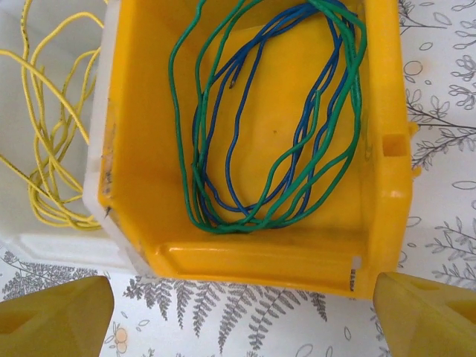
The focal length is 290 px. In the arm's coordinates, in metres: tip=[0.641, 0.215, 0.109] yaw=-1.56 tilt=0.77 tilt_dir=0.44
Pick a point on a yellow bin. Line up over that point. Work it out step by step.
Yellow bin: at (253, 256)
Going straight down, the gripper lands at: (278, 277)
Gap right in the image ≈ -0.010 m
Gap up in the image ≈ 0.009 m
Image right, in the arm's axes = (cos(yaw), sin(yaw)) = (cos(-1.56), sin(-1.56)) = (0.011, -1.000)
Image up, in the arm's axes = (-sin(yaw), cos(yaw)) = (1.000, 0.011)
Move = gap right × image right + gap up × image up = -0.010 × (0.011, -1.000) + 0.009 × (1.000, 0.011) = (0.009, 0.010) m
Target = tip + move = (0.641, 0.215) + (0.009, 0.010) = (0.650, 0.225) m
Length of the move = √(0.009² + 0.010²) = 0.013 m
Already lined up (within 0.02 m)? 0.013 < 0.02, so yes
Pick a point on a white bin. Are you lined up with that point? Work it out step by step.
White bin: at (60, 249)
Going straight down, the gripper lands at: (278, 277)
Gap right in the image ≈ -0.145 m
Gap up in the image ≈ 0.015 m
Image right, in the arm's axes = (cos(yaw), sin(yaw)) = (cos(-1.56), sin(-1.56)) = (0.011, -1.000)
Image up, in the arm's axes = (-sin(yaw), cos(yaw)) = (1.000, 0.011)
Move = gap right × image right + gap up × image up = -0.145 × (0.011, -1.000) + 0.015 × (1.000, 0.011) = (0.013, 0.145) m
Target = tip + move = (0.641, 0.215) + (0.013, 0.145) = (0.654, 0.360) m
Length of the move = √(0.013² + 0.145²) = 0.146 m
Lined up (within 0.02 m)? 0.146 ≥ 0.02, so no
